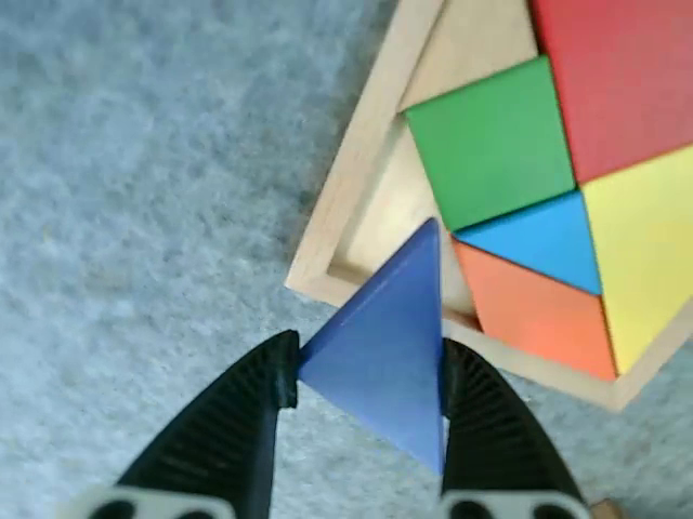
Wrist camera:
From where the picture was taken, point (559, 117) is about 12.2 centimetres away.
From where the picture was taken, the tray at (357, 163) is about 13.1 centimetres away.
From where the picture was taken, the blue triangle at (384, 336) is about 11.1 centimetres away.
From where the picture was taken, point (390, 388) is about 11.6 centimetres away.
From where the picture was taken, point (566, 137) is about 12.5 centimetres away.
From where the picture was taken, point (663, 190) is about 13.2 centimetres away.
